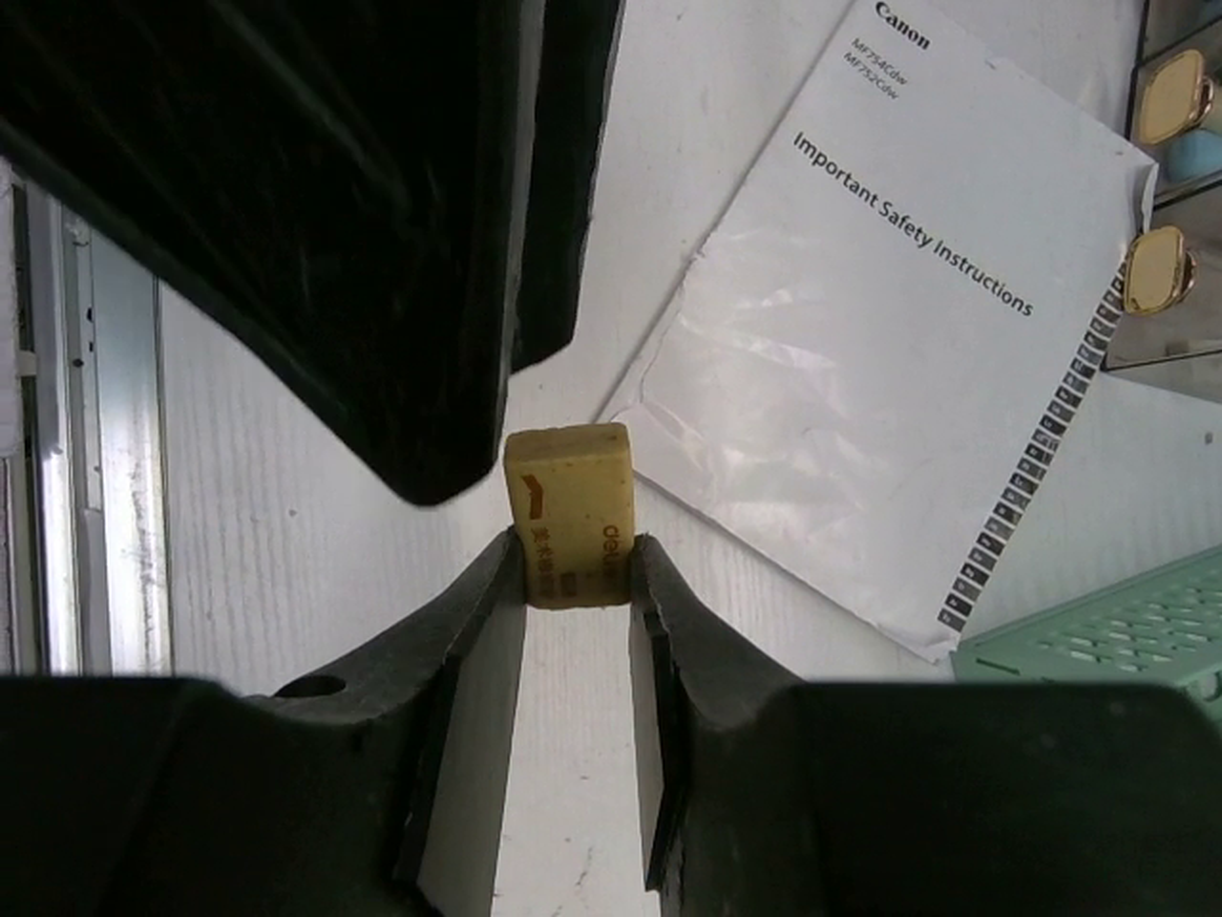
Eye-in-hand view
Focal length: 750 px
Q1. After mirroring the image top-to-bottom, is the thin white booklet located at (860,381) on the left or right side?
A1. right

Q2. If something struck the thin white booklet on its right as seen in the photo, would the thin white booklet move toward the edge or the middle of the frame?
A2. the middle

